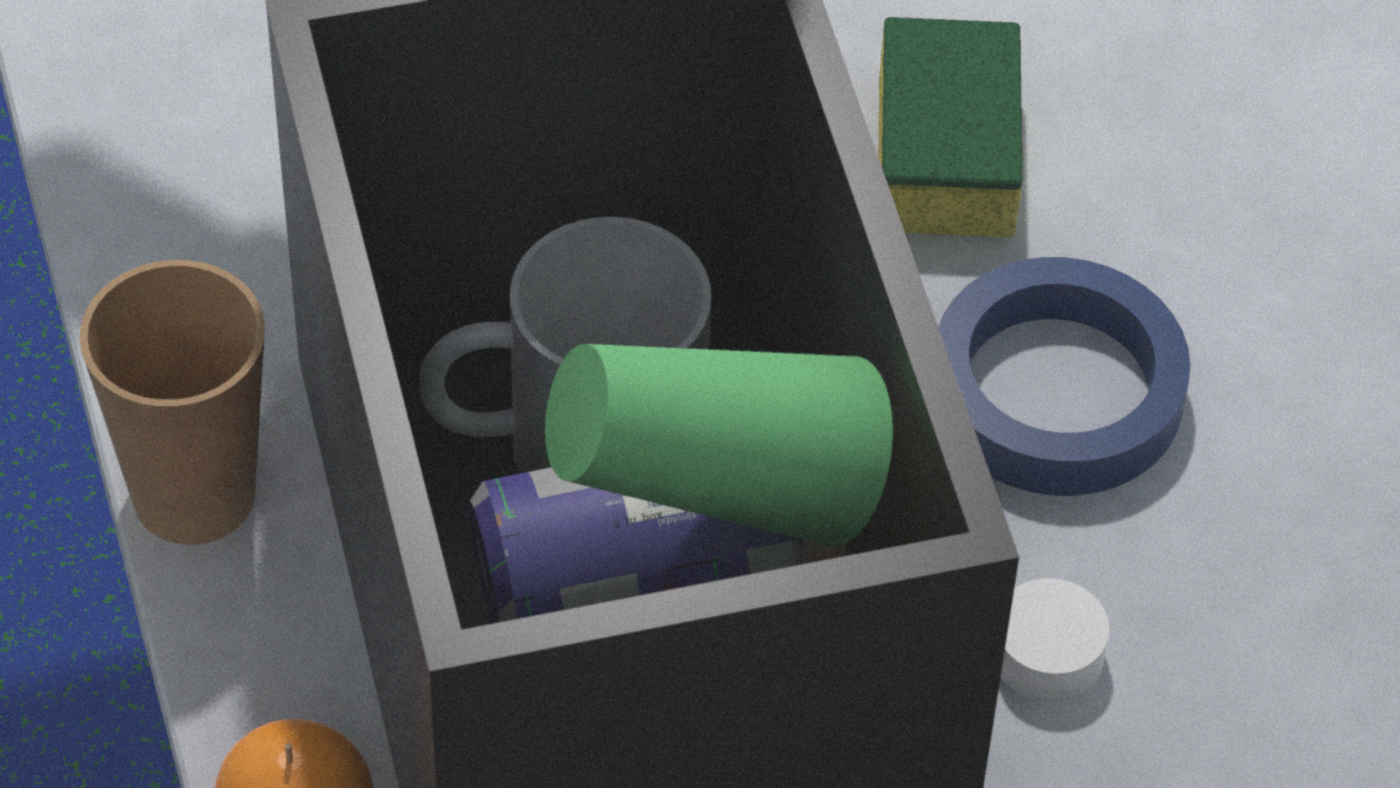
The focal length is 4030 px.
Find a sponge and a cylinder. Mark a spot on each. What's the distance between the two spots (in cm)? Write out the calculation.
Sponge: pixel (952, 124), depth ≈ 169.1 cm
Cylinder: pixel (1054, 640), depth ≈ 156.0 cm
Difference across the image ≈ 21.1 cm
Depth difference = 169.1 − 156.0 = 13.1 cm
Distance = √(difference across the image² + depth difference²) = √(21.1² + 13.1²) = 24.8 cm
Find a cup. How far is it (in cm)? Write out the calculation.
Position in the image: (174, 357)
Edge pixels: (106, 426), (261, 375)
Apparent size = √((261 − 106)² + (426 − 375)²) = 163 px
Real size ≈ 6.4 cm
Distance from the camera = focal length × real size ÷ apparent size = 4030 × 6.4 ÷ 163 = 158.2 cm
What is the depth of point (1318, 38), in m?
1.777
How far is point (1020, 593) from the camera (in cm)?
157.3
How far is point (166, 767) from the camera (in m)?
2.237
